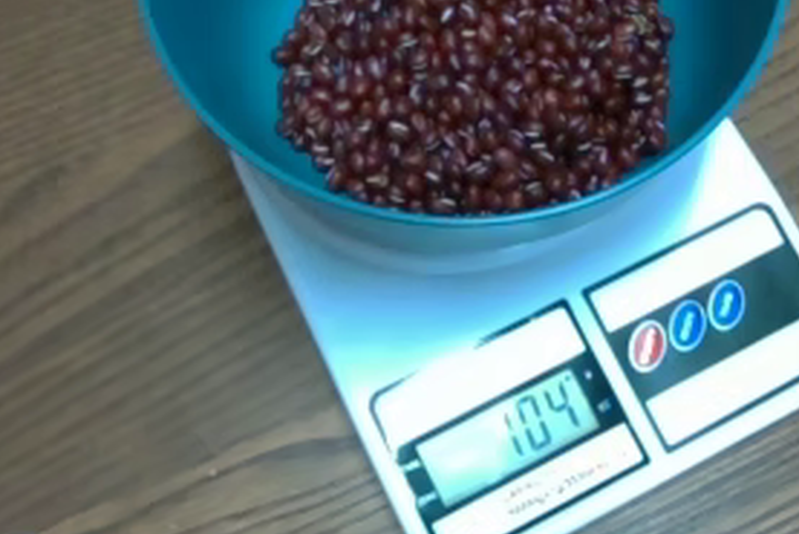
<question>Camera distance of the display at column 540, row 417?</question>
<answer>Somewhere near 28.6 cm.</answer>
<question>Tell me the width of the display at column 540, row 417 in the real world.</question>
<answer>It's about 2.2 cm across.</answer>
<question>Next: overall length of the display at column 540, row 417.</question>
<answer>Somewhere around 5.2 cm.</answer>
